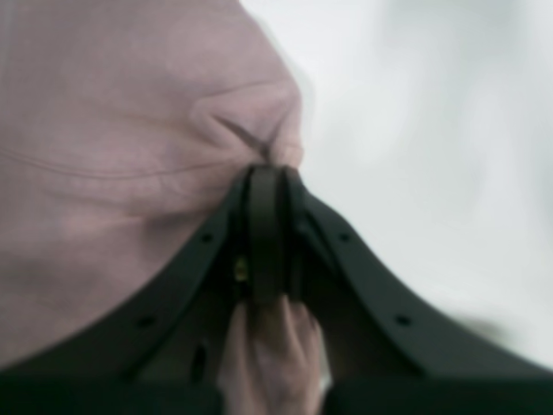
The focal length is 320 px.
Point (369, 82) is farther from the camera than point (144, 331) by 11 centimetres.
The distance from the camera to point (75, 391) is 4 centimetres.
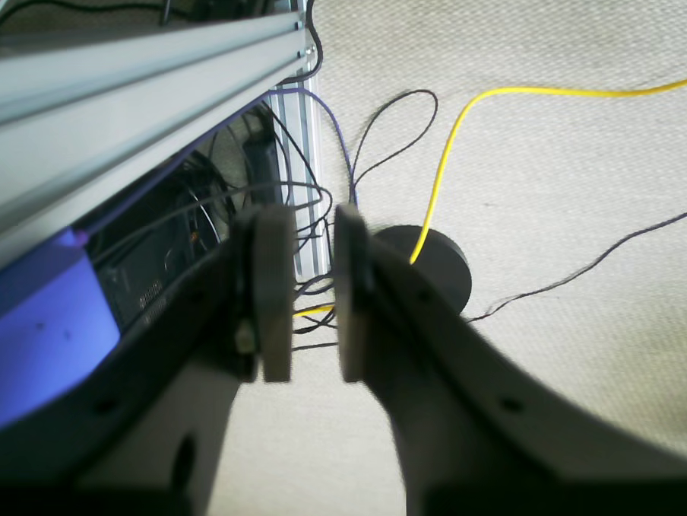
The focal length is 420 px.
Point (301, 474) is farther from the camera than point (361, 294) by 106 centimetres.
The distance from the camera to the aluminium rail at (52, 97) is 15 centimetres.
